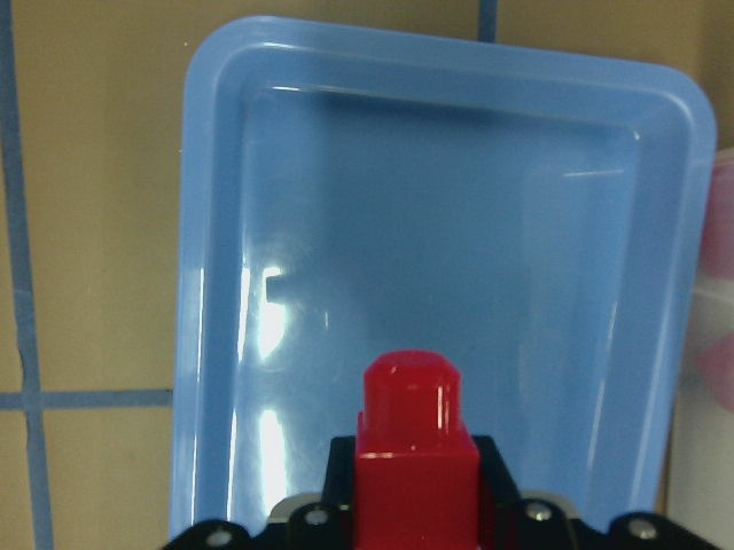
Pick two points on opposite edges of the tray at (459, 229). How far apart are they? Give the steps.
Physical span ~ 26.8 cm
Edge pixels: (180, 275), (690, 292)
Span in the image = sqrt((690 - 180)**2 + (292 - 275)**2) = 510 px
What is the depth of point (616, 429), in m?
0.308
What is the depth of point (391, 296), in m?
0.311
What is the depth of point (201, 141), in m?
0.263
